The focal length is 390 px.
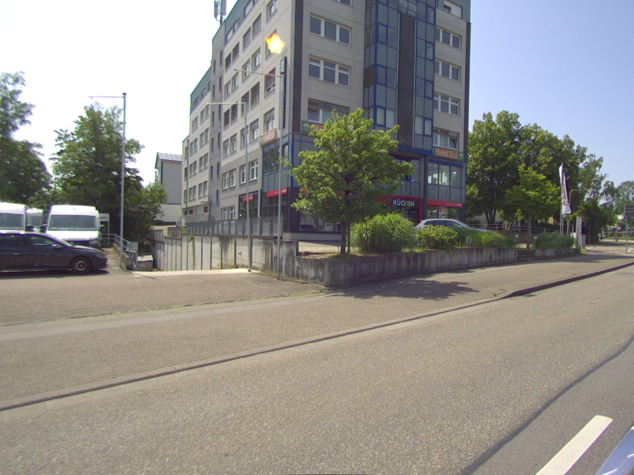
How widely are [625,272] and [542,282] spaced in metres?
7.27

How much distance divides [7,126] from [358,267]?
52.4 metres

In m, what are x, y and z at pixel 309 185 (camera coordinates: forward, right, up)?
(12.17, -0.23, 1.57)

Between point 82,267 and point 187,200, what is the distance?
4560 cm

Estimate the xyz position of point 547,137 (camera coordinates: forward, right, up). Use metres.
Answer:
(62.11, 37.10, 15.55)

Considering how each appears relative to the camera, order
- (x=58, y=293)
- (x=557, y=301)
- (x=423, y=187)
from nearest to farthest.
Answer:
(x=557, y=301) < (x=58, y=293) < (x=423, y=187)

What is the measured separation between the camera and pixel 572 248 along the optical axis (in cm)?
2704

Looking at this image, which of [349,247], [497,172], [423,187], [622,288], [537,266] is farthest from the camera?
[497,172]

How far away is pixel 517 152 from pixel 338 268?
59.5 m

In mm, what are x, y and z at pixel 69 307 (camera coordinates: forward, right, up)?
(8595, -5294, -1435)

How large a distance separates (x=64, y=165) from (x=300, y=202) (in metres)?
41.7

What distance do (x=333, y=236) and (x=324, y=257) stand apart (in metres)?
17.0

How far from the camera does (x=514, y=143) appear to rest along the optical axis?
61565 millimetres

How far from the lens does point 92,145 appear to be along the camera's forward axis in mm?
44884

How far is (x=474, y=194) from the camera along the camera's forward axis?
62369 mm

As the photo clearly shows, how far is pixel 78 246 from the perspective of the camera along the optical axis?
14.8m

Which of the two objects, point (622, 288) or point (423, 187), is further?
point (423, 187)

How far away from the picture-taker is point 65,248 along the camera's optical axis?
1428cm

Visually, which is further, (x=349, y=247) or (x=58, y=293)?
(x=349, y=247)

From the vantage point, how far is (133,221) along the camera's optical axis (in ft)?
177

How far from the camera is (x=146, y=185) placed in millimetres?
51793

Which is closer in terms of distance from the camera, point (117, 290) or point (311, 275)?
point (117, 290)

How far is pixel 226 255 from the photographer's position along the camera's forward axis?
68.7ft
